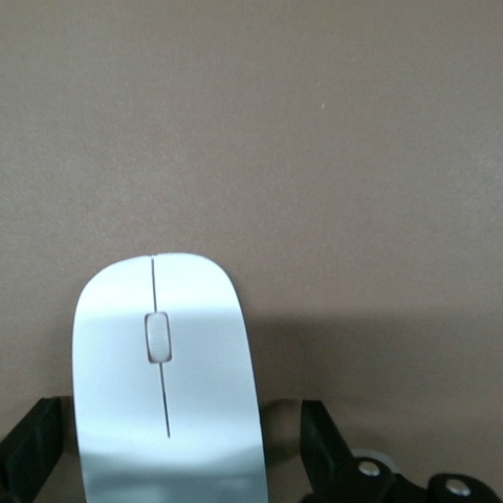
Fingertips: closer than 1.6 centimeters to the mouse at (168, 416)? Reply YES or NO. NO
